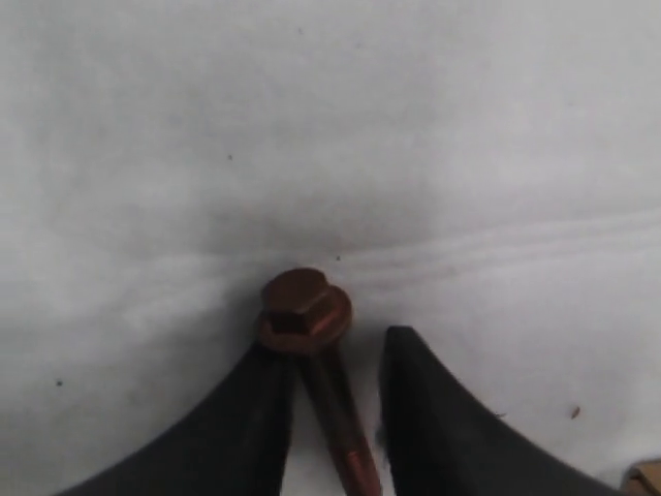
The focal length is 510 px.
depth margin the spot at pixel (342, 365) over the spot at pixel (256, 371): 27 millimetres.
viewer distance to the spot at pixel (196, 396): 120 millimetres.
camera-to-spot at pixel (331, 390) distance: 112 millimetres.
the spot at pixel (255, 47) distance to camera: 93 millimetres.
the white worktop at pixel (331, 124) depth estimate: 101 millimetres.
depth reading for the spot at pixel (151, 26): 89 millimetres.
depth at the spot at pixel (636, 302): 135 millimetres.
